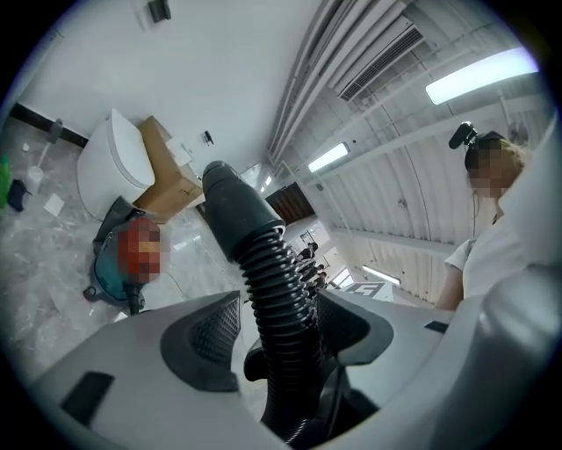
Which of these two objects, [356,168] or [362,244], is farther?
[362,244]

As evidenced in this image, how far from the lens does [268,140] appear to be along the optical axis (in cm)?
318.1

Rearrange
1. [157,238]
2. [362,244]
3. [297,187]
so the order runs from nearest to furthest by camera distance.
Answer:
[157,238], [362,244], [297,187]

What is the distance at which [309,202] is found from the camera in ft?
13.471

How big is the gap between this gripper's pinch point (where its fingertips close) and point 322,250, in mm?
4355

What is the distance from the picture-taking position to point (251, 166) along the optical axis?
4.408 metres

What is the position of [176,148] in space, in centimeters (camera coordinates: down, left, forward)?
(-68.5, 89.9, 88.8)

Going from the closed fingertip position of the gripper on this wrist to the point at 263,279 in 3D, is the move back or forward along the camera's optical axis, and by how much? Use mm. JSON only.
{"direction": "back", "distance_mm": 19}

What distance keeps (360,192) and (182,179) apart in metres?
2.814

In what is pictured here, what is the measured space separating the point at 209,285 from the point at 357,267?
472.9 cm

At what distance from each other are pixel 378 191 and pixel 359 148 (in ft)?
2.655

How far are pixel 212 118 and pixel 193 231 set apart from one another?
1.710m

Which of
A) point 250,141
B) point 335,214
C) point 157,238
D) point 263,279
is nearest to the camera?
point 263,279

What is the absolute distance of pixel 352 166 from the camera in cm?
197.3

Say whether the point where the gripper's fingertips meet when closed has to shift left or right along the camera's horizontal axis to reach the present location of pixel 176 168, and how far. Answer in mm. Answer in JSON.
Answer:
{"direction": "left", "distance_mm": 796}

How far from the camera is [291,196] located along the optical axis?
14.698 feet

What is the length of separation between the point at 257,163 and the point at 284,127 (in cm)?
231.6

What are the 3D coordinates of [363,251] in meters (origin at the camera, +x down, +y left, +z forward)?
(0.736, -2.420, 3.414)

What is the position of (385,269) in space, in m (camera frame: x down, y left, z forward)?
(1.166, -2.839, 2.941)

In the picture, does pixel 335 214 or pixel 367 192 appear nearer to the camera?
pixel 367 192

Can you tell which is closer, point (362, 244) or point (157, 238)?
point (157, 238)

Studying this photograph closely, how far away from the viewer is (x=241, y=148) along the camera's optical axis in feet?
9.140

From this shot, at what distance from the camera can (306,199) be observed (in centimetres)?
405.0

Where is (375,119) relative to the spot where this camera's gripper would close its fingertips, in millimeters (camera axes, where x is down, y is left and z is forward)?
(-1463, -1247, 1120)

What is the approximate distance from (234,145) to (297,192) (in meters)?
2.392

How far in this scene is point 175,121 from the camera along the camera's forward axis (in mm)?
1022

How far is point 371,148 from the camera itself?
5.185ft
